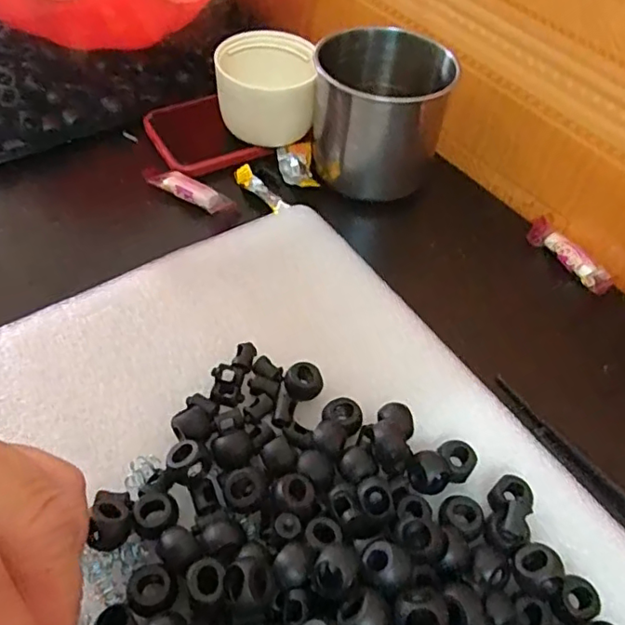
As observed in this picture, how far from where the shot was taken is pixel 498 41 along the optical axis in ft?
1.131

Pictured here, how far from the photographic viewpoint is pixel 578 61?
1.013ft

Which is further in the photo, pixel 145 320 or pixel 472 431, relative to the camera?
pixel 145 320

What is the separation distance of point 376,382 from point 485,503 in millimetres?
72

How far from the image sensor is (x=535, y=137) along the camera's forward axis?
1.154 ft

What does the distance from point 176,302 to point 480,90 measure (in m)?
0.236

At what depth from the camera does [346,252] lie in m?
0.329

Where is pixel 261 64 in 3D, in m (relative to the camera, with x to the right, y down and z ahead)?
(-0.034, -0.169, 0.390)

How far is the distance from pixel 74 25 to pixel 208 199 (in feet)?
0.671

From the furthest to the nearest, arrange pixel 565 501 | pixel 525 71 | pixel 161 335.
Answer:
pixel 525 71 → pixel 161 335 → pixel 565 501

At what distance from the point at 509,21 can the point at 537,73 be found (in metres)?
0.035

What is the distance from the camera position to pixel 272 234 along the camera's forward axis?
336 mm

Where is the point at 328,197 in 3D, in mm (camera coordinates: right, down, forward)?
(11, -75, 373)

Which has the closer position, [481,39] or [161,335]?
[161,335]

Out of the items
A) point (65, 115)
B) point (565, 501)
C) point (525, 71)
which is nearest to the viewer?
point (565, 501)

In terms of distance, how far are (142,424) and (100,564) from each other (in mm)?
63

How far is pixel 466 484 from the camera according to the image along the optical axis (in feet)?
0.816

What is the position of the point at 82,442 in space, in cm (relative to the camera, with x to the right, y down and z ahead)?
(-9.9, 5.6, 24.7)

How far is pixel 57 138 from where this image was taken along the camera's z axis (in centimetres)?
37.3

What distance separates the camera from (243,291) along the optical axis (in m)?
0.308

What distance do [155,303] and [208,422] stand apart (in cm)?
8.0

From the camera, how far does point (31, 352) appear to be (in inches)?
10.72
